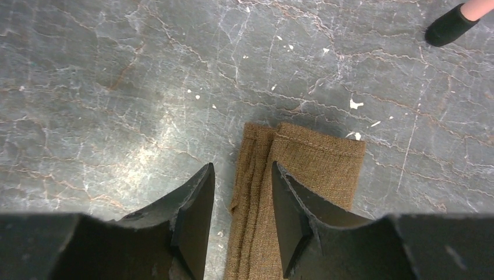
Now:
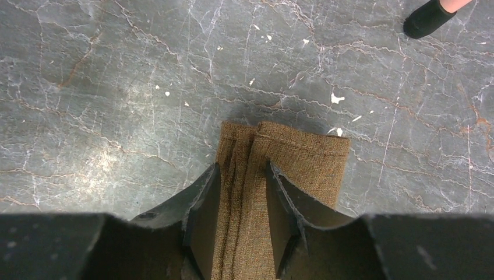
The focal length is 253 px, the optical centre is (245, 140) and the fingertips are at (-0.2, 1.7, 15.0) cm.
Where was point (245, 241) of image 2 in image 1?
[262, 234]
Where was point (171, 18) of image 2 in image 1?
[203, 31]
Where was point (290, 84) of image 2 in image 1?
[310, 90]
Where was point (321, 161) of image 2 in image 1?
[337, 162]
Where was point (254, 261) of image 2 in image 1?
[270, 254]
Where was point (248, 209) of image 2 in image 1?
[265, 204]
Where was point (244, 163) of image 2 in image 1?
[262, 161]
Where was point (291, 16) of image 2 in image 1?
[312, 27]
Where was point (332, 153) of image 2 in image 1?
[347, 154]
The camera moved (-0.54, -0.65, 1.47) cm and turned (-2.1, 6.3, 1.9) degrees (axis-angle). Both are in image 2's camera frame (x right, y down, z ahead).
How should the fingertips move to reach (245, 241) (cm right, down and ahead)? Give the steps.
Match in image 1: (262, 234)
Lens distortion: small
With the camera's turn undone = (262, 234) rotated by (2.1, -6.3, -1.9) degrees = (237, 223)
Parallax in y = 223 - 241 = -18 px
Pixels from centre = 223 - 140 = 83 px
Depth = (focal length · move down - pixels from centre · move ahead) / parallax = (253 · (-0.65) - 83 · 1.47) / (-18) = (-164.45 - 122.01) / (-18) = -286.46 / (-18) = 15.9 cm
Right of the camera = (x - centre x) · depth / focal length = (245 - 245) · 15.9 / 253 = 0.0 cm
Down from the camera = (y - centre y) · depth / focal length = (241 - 140) · 15.9 / 253 = 6.3 cm
Offset = (right, down, depth) - fingertips = (0.0, 6.3, 15.9) - (-0.2, 1.7, 15.0) = (0.2, 4.6, 0.9) cm
Between the fingers? no
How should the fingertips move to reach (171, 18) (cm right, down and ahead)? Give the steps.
Match in image 1: (203, 31)
Lens distortion: small
With the camera's turn undone = (203, 31) rotated by (2.1, -6.3, -1.9) degrees = (169, 19)
Parallax in x = 169 - 171 = -2 px, too small to triangulate
Estimated depth ≈ 15.8 cm
Right of the camera = (x - centre x) · depth / focal length = (171 - 245) · 15.8 / 253 = -4.6 cm
Down from the camera = (y - centre y) · depth / focal length = (18 - 140) · 15.8 / 253 = -7.6 cm
Offset = (right, down, depth) - fingertips = (-4.6, -7.6, 15.8) - (-0.2, 1.7, 15.0) = (-4.4, -9.3, 0.8) cm
Between the fingers? no
